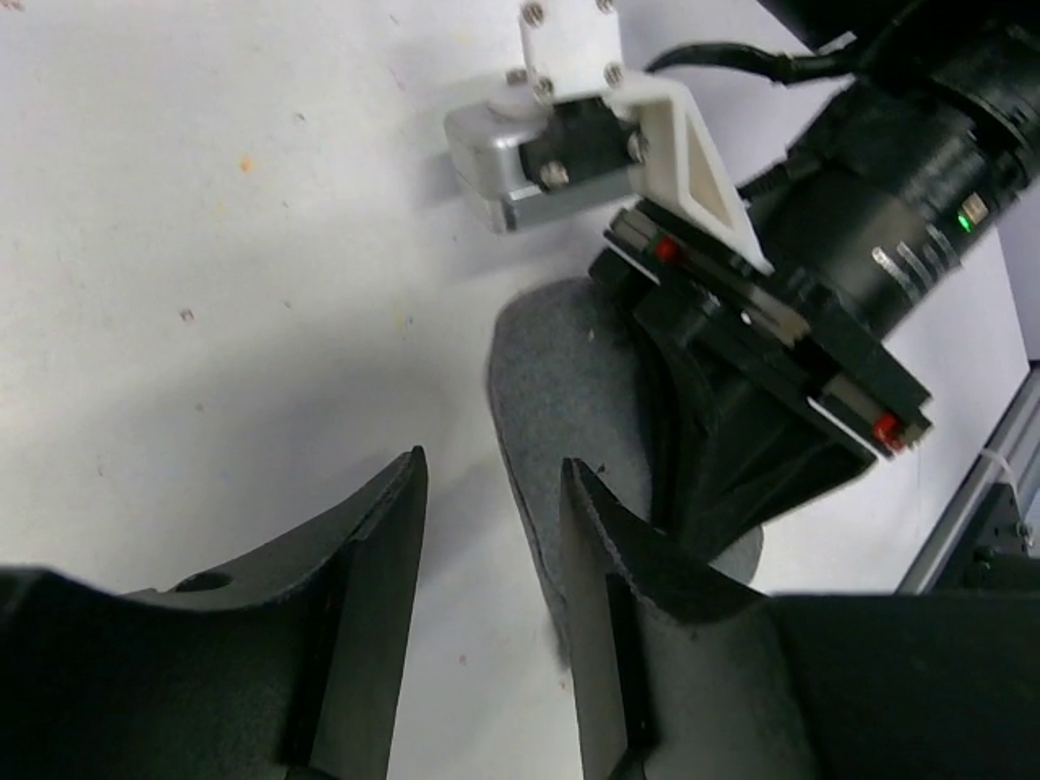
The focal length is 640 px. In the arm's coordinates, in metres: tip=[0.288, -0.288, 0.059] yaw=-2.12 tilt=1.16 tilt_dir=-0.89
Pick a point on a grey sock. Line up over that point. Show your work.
Grey sock: pixel (564, 389)
Going straight down, the gripper lands at: (400, 473)
Offset right in the picture: about 0.061 m
Offset up in the picture: about 0.031 m
Picture right, in the arm's axes = (cos(yaw), sin(yaw)) = (cos(-2.12), sin(-2.12)) = (-0.522, -0.853)
Picture up, in the arm's axes = (-sin(yaw), cos(yaw)) = (0.853, -0.522)
Move = offset right * picture right + offset up * picture up = 0.061 * (-0.522, -0.853) + 0.031 * (0.853, -0.522) = (-0.005, -0.068) m
Target = tip + move = (0.288, -0.288) + (-0.005, -0.068) = (0.283, -0.356) m
Length of the move = sqrt((-0.005)^2 + (-0.068)^2) = 0.068 m
Lined up already (within 0.02 m)? 0.068 >= 0.02, so no
